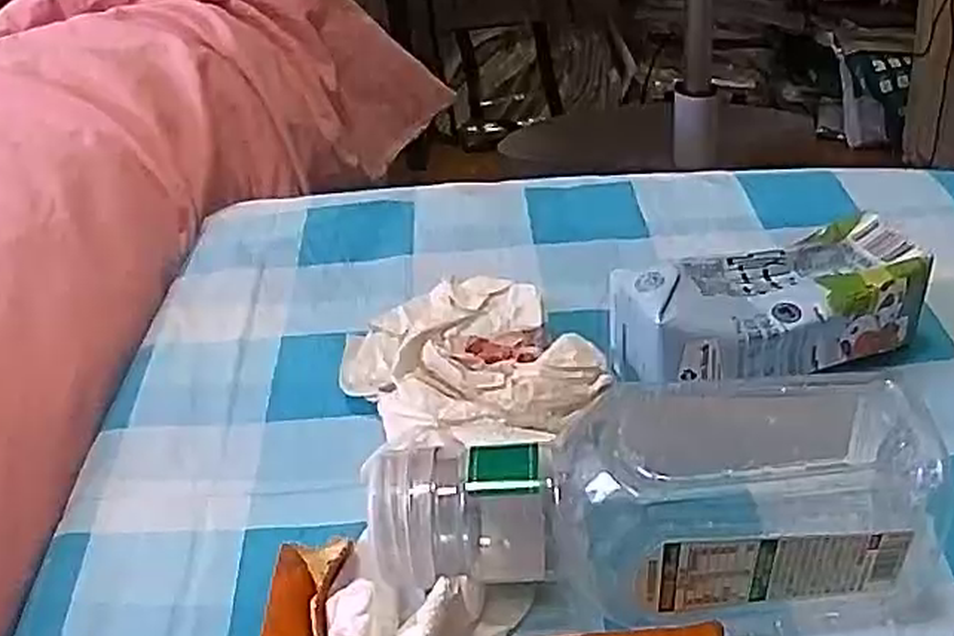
Q: width check, the plastic bottle at [748, 505] vs 10 cm: is it wider
Write 1 for yes and 0 for no.
A: 0
Q: What is the length of the plastic bottle at [748, 505] at its widest or tallest, whichever is longer, in centimeters? Roughly is fine.
A: 16 cm
